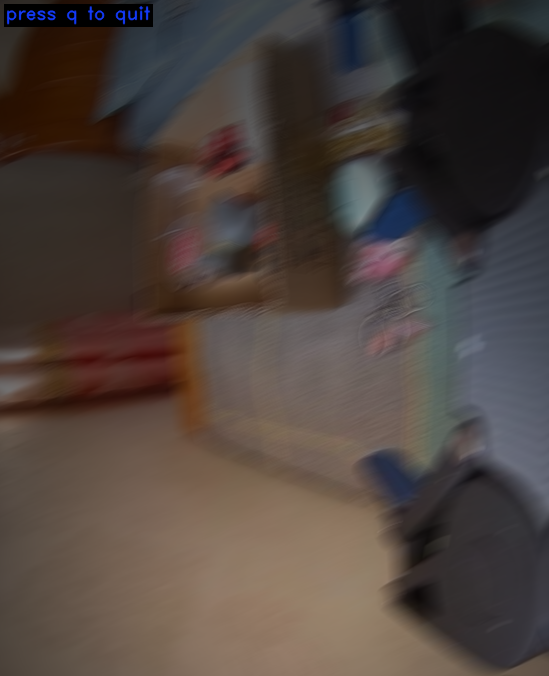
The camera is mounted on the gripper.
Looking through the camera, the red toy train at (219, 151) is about 12in away.
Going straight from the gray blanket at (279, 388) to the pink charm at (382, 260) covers 6in.
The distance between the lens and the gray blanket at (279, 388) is 12in.
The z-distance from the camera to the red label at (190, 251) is 13in.
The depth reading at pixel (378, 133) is 7in.
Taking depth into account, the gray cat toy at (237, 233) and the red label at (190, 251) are 3in apart.
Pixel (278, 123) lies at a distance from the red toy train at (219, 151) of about 4in.
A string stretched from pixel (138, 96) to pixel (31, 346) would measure 40in.
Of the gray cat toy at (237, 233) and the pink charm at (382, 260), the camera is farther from the gray cat toy.
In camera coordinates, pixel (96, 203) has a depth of 47in.
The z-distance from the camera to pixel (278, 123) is 8in.
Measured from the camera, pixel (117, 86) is 35in away.
